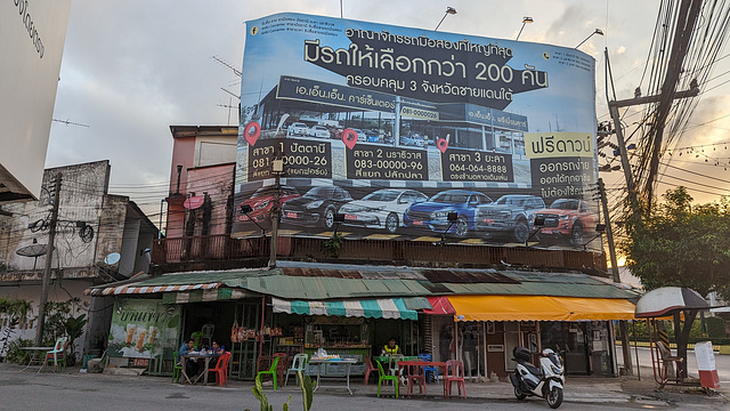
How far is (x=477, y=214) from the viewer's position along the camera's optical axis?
713 inches

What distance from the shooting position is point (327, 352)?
15.2 m

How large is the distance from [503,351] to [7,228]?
20579 millimetres

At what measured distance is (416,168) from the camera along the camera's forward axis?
59.5 ft

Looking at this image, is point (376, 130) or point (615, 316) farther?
point (376, 130)

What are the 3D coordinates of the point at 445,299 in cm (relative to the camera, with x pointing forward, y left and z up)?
(1430, -229, -268)

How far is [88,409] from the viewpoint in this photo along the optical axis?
8758mm

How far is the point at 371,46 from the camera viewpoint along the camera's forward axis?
62.8ft

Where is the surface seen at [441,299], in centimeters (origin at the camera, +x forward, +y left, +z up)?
(1429, -219, -268)

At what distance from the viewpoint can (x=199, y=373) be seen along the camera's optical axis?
13445 mm

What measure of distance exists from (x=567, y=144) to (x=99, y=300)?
773 inches

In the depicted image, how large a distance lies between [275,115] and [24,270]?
1241 cm

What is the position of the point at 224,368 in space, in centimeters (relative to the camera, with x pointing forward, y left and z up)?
(1305, 366, -422)

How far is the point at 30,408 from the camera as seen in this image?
877 centimetres

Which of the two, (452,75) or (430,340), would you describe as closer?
(430,340)

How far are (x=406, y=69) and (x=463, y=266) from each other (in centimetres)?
775

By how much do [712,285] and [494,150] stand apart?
8154 millimetres

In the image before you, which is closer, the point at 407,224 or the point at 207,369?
the point at 207,369

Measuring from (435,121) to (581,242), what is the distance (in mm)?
7176

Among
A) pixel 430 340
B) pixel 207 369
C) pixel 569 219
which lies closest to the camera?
pixel 207 369

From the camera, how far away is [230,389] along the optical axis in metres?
12.1

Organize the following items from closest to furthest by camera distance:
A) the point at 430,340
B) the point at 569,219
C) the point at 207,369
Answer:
1. the point at 207,369
2. the point at 430,340
3. the point at 569,219

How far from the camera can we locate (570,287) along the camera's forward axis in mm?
16656
